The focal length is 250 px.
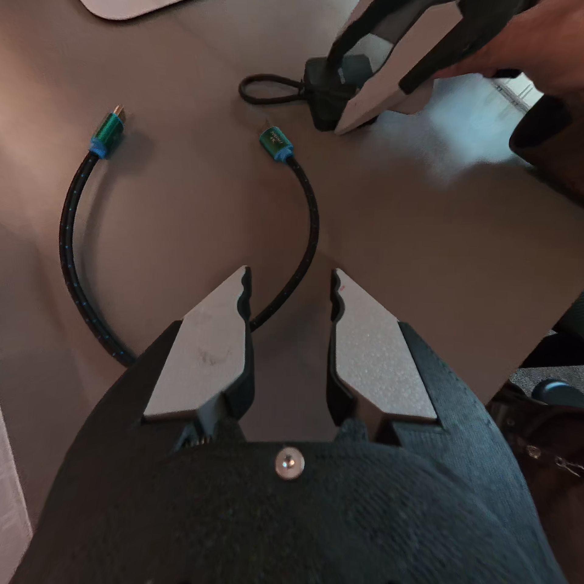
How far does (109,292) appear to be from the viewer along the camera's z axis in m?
0.170

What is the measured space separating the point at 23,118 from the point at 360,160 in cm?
27.9

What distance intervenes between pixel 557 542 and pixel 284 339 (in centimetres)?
25.5

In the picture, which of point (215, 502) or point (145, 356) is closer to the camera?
point (215, 502)

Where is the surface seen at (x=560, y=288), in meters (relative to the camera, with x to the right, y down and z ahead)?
(0.226, -0.003, 0.207)

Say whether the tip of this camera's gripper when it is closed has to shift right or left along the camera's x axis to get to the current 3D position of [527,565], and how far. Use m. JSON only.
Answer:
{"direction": "right", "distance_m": 0.038}

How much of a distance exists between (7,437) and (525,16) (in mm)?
393

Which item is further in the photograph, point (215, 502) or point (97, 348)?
point (97, 348)

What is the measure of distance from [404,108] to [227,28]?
0.654 ft

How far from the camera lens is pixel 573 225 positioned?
225mm

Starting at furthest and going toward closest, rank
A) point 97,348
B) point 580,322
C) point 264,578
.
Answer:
point 580,322
point 97,348
point 264,578

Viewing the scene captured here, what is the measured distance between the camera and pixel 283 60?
243mm

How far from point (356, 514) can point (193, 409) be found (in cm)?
4.3

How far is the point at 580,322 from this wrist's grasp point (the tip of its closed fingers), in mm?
347

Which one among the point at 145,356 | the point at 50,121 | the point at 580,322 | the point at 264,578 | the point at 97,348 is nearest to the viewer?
the point at 264,578

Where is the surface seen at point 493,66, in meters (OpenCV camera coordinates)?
(0.138, -0.155, 0.168)

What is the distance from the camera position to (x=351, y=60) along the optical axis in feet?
0.728

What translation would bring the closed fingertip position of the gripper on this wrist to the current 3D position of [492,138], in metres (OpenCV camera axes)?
(0.200, -0.139, 0.091)

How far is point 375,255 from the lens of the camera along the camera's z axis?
0.650 ft

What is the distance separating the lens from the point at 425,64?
15.5cm

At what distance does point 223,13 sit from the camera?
25.1 cm

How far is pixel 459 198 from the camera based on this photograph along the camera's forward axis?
22.1cm

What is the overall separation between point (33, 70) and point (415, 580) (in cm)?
37.6

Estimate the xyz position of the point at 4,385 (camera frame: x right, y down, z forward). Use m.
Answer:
(-0.175, 0.057, 0.149)

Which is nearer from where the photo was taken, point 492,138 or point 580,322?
point 492,138

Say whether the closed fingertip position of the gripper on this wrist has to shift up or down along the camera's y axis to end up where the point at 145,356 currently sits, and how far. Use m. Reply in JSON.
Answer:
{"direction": "down", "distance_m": 0.035}

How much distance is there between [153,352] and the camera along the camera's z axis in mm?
79
